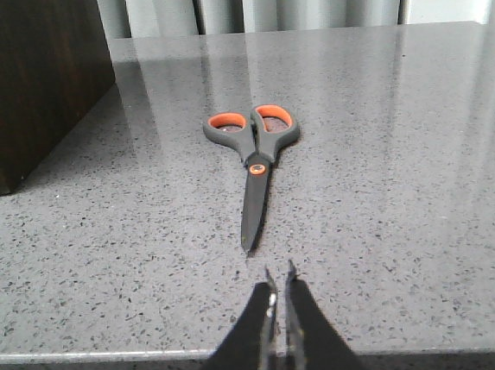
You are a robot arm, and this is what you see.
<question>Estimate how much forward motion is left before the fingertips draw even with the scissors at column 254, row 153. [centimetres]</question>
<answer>~19.9 cm</answer>
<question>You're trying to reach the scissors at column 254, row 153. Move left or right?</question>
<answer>left</answer>
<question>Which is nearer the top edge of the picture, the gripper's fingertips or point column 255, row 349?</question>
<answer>the gripper's fingertips</answer>
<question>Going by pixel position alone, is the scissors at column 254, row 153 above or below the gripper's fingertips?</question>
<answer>above</answer>
